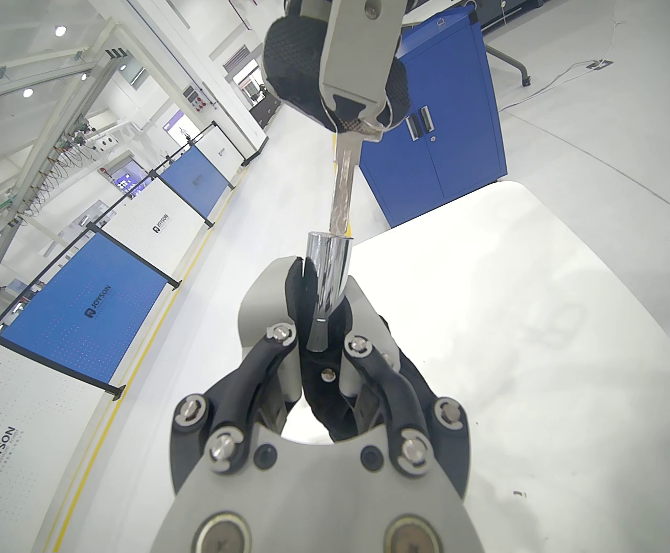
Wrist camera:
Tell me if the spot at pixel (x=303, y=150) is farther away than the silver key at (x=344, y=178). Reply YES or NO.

YES

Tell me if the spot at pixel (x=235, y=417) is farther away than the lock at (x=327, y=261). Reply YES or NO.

NO

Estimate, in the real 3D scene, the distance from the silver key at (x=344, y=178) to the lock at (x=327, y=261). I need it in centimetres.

About 3.5 centimetres

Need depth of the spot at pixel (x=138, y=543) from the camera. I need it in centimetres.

About 112.1 centimetres

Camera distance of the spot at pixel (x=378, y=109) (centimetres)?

About 8.9 centimetres

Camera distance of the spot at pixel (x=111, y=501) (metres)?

About 1.442 metres

